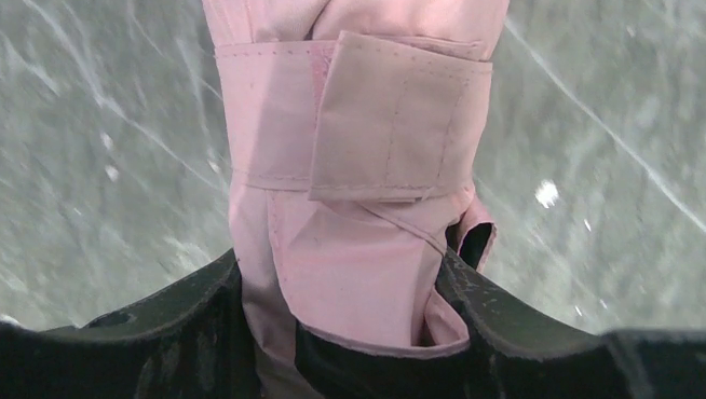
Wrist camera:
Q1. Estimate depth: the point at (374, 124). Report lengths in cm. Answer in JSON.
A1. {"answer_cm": 8.8}

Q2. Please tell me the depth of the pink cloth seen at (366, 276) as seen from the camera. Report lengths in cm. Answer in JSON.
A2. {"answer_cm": 9.1}

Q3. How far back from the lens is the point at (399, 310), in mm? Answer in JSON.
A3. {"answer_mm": 89}

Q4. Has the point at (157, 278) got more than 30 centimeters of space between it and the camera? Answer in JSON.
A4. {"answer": false}

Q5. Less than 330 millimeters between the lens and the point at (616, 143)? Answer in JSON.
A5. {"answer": true}

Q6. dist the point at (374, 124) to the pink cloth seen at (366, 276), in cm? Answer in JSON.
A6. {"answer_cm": 2.9}

